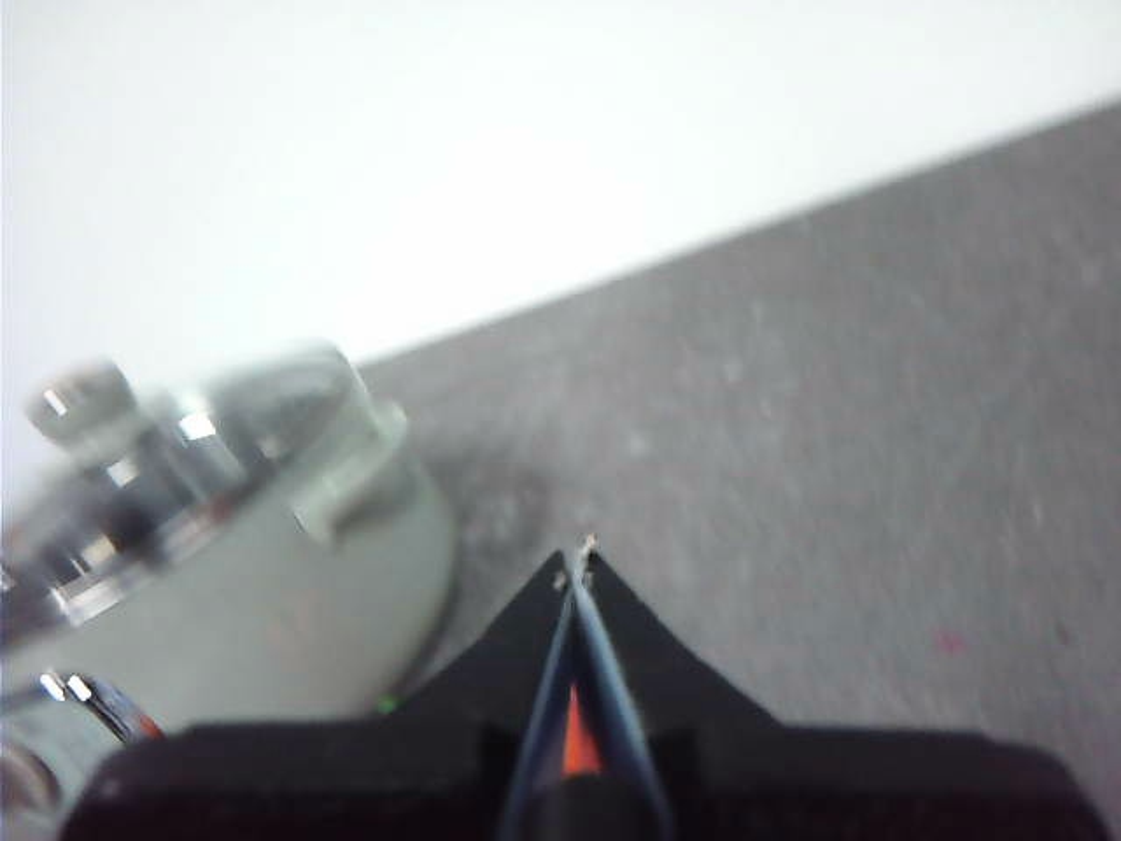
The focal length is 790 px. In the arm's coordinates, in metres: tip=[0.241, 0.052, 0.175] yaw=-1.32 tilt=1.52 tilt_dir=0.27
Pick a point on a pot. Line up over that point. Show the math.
Pot: at (265, 580)
Where the gripper would land: below the picture
Gap right in the picture ~ -0.162 m
Gap up in the picture ~ 0.164 m
Picture right, in the arm's axes = (cos(yaw), sin(yaw)) = (cos(-1.32), sin(-1.32)) = (0.248, -0.969)
Picture up, in the arm's axes = (-sin(yaw), cos(yaw)) = (0.969, 0.248)
Move = gap right * picture right + gap up * picture up = -0.162 * (0.248, -0.969) + 0.164 * (0.969, 0.248) = (0.119, 0.198) m
Target = tip + move = (0.241, 0.052) + (0.119, 0.198) = (0.360, 0.250) m
Length of the move = sqrt(0.119**2 + 0.198**2) = 0.231 m
Already lined up (within 0.02 m)? 0.231 >= 0.02, so no
